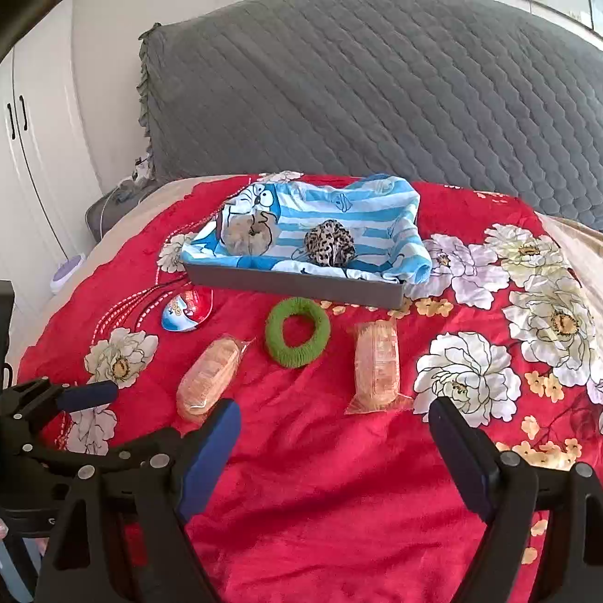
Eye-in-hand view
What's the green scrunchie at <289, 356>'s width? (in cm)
approx. 6.8 centimetres

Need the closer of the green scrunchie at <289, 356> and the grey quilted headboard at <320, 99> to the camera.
the green scrunchie

